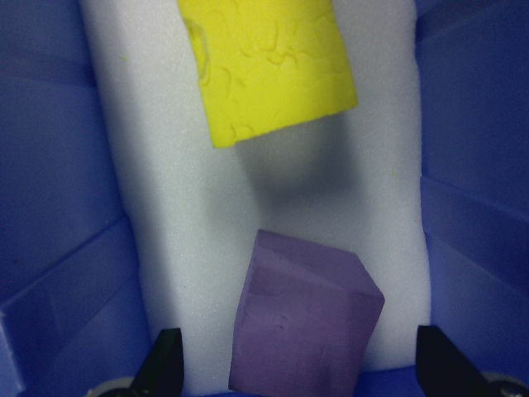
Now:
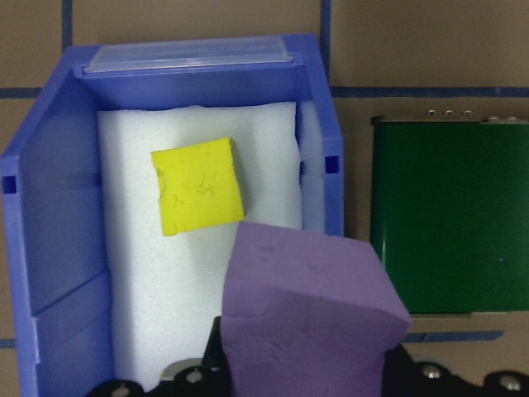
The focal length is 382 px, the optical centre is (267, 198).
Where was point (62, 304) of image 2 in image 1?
[54, 279]
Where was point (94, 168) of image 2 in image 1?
[82, 55]
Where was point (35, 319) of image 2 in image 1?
[1, 315]
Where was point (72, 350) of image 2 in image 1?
[84, 347]
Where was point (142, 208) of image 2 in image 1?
[166, 117]
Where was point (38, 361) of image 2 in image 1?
[20, 388]
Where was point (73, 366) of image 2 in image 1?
[90, 371]
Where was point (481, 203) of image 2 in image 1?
out of view
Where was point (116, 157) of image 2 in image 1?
[114, 36]
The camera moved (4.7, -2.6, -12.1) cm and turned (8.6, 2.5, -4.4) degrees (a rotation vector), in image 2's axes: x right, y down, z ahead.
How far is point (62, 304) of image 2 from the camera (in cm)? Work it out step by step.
Match in image 1: (54, 279)
Lens distortion: small
Without the rotation = (54, 279) rotated by (-8.6, -2.5, 4.4) degrees = (14, 326)
Disparity in x = 14 - 62 = -48 px
Pixels from centre = 14 - 267 = -253 px
Depth = (focal length * move right - pixels from centre * move ahead) / disparity = (382 * 4.7 - (-253) * (-12.1)) / (-48) = (1795.4 - 3061.3) / (-48) = -1265.9 / (-48) = 26.4 cm
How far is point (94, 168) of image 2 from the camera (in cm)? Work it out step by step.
Match in image 1: (82, 55)
Lens distortion: small
Without the rotation = (82, 55) rotated by (-8.6, -2.5, 4.4) degrees = (79, 101)
Disparity in y = 101 - 168 = -67 px
Pixels from centre = 101 - 198 = -97 px
Depth = (focal length * move down - pixels from centre * move ahead) / disparity = (382 * (-2.6) - (-97) * (-12.1)) / (-67) = (-993.2 - 1173.7) / (-67) = -2166.9 / (-67) = 32.3 cm
